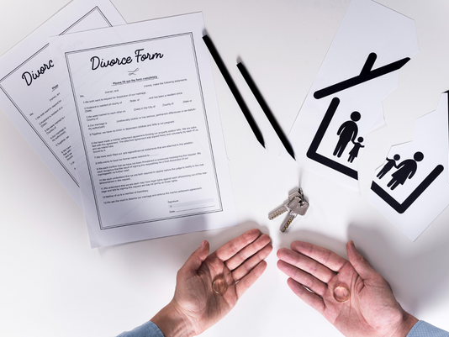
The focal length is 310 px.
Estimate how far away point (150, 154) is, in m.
0.438
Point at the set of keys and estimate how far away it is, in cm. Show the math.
Position in the image: (291, 208)
Opposite edges: (279, 228), (303, 197)
Size in pixels = sqrt((303 - 279)^2 + (228 - 197)^2) = 39 px
True size: about 5.4 cm
Distance = focal length * true size / size in pixels = 310 * 5.4 / 39 = 42.9 cm
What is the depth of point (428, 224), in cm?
43.5
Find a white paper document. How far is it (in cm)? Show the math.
Position in the image: (146, 129)
Opposite edges: (124, 25), (165, 235)
Size in pixels = sqrt((165 - 124)^2 + (235 - 25)^2) = 214 px
True size: about 29.6 cm
Distance = focal length * true size / size in pixels = 310 * 29.6 / 214 = 42.9 cm
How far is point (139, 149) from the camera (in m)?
0.438
